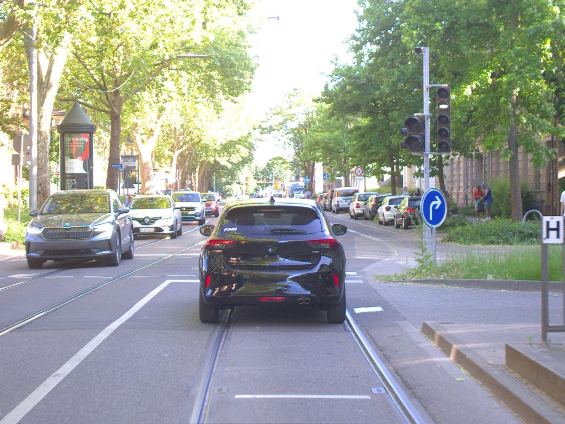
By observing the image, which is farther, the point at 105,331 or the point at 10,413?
the point at 105,331

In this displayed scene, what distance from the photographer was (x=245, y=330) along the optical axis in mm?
13425

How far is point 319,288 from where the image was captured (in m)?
13.1

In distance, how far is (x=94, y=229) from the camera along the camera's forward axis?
80.3 ft

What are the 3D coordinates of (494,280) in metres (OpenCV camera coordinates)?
(3.23, 1.03, 18.48)

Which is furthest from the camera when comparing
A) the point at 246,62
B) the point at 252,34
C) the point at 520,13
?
the point at 252,34

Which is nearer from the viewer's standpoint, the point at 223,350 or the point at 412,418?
the point at 412,418

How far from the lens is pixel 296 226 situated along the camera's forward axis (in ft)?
43.7

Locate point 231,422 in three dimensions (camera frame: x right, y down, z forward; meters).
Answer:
(-0.34, 1.41, 8.16)

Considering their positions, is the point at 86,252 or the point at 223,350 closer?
the point at 223,350

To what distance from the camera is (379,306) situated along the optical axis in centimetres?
1605

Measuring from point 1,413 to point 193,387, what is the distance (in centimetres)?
180

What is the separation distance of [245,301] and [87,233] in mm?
11809

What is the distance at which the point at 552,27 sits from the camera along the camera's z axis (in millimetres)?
33441

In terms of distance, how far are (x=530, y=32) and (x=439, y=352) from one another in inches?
1006

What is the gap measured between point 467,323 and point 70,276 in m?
9.92

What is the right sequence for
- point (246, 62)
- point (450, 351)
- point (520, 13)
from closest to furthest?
point (450, 351) < point (520, 13) < point (246, 62)

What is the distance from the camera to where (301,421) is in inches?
320

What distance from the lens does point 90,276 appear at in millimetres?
21811

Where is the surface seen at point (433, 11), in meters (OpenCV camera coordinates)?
(4.58, -6.06, 36.89)

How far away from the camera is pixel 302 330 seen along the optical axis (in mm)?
13358

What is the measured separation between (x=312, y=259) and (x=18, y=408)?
5399mm

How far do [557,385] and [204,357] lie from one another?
13.8 ft
